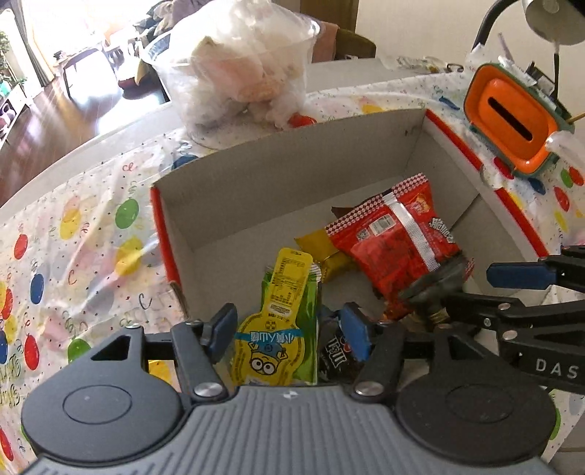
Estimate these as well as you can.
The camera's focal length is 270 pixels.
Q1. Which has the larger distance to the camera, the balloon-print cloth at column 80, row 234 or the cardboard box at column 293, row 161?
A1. The balloon-print cloth.

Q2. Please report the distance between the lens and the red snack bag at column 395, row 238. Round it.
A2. Approx. 20 cm.

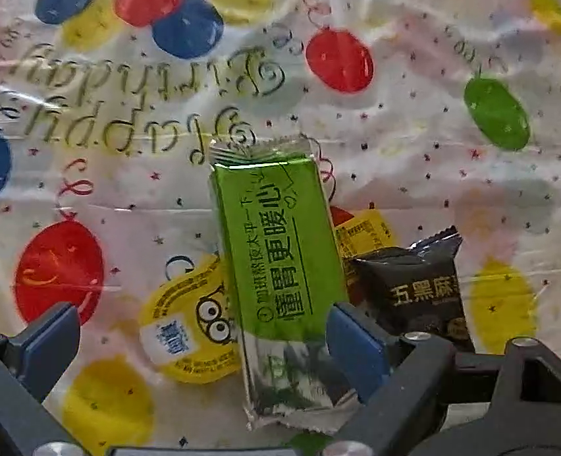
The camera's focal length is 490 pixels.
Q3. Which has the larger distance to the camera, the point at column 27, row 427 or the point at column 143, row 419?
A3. The point at column 143, row 419.

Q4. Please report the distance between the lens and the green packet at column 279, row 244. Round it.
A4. Approx. 20 cm.

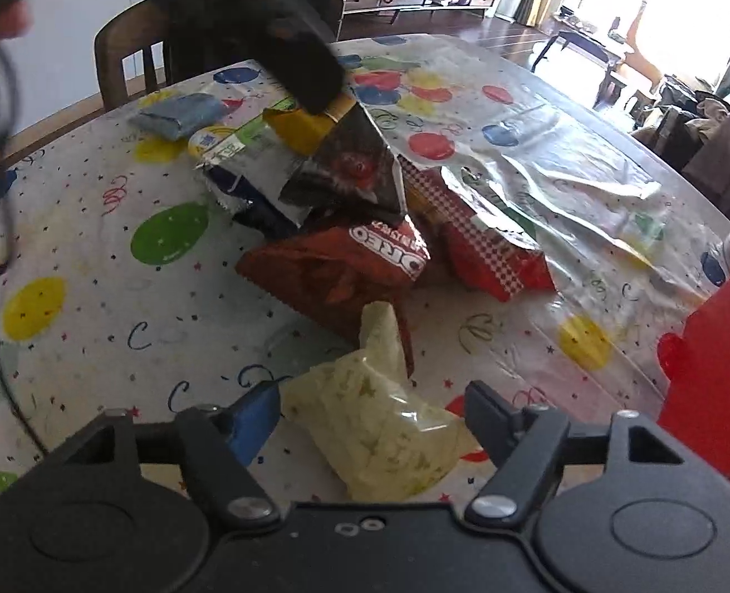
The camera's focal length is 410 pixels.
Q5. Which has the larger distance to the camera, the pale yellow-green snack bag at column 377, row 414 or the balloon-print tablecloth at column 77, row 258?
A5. The balloon-print tablecloth.

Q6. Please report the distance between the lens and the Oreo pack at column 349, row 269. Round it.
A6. Approx. 18 cm.

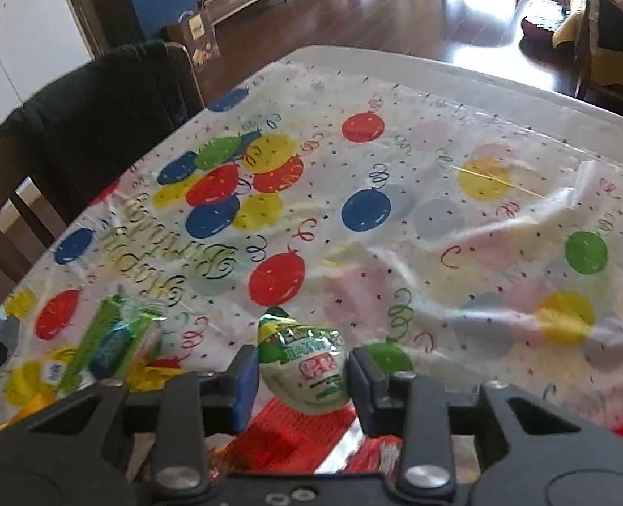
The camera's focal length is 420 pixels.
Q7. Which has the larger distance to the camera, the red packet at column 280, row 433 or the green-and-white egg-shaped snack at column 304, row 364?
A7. The red packet.

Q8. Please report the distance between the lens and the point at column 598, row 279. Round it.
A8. Approx. 26 cm.

